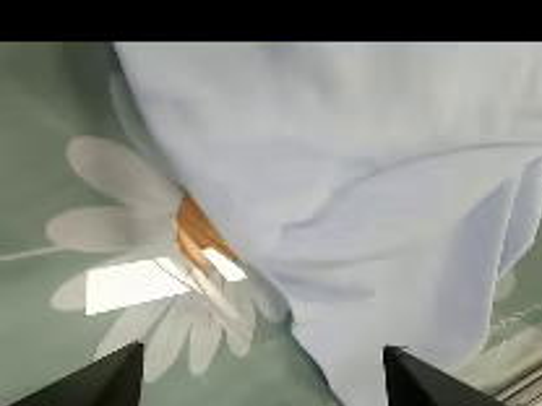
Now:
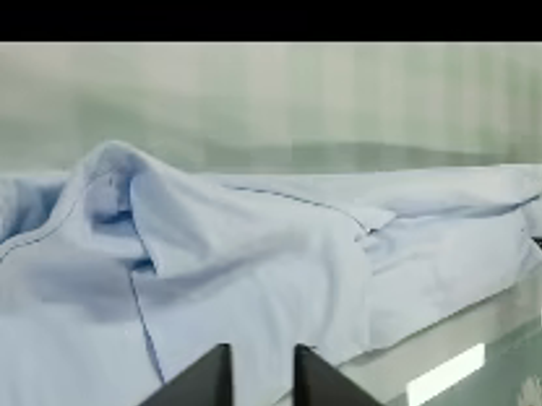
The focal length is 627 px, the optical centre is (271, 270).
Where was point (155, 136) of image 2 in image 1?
out of view
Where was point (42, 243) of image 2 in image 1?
out of view
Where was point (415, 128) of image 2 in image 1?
out of view
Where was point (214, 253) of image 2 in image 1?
out of view
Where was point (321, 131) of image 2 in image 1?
out of view
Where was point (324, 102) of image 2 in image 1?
out of view
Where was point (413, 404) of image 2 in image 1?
out of view
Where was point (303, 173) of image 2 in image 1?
out of view
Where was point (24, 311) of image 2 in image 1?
out of view
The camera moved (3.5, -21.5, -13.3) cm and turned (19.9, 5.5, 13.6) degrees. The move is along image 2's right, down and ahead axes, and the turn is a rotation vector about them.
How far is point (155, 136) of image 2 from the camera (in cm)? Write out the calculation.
In image 1: out of view, so can't triangulate
Estimated depth ≈ 32.2 cm
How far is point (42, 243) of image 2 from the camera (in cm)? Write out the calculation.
In image 1: out of view, so can't triangulate
Estimated depth ≈ 27.7 cm
